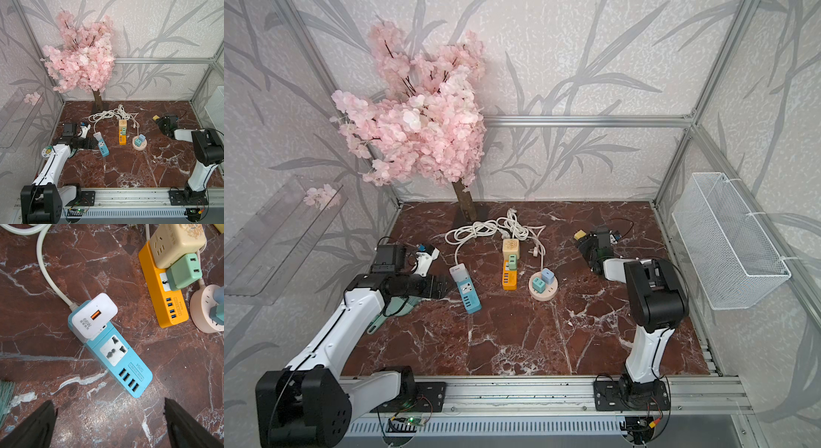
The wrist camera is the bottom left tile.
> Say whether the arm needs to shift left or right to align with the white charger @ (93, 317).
Left.
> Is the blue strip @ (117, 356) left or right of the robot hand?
Right.
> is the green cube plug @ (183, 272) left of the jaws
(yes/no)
No.
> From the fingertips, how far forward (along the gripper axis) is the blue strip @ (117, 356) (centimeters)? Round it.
~10 centimeters.
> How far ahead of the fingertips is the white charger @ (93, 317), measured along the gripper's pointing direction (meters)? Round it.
~0.07 meters.
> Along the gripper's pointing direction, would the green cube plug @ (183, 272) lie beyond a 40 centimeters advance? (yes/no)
No.
